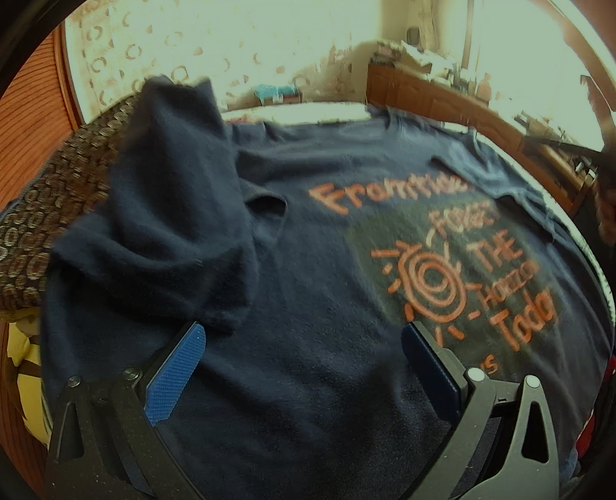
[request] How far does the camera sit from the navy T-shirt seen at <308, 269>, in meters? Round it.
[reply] 0.14
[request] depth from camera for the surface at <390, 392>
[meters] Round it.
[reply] 0.10
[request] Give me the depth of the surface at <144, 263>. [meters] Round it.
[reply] 0.08
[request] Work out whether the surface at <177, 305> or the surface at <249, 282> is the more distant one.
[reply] surface at <249, 282>
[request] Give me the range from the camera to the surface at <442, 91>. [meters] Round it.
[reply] 1.03
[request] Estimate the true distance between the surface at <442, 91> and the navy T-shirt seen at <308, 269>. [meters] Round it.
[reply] 1.67
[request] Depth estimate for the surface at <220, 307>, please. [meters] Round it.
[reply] 0.11
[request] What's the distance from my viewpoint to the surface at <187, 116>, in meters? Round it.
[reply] 0.09
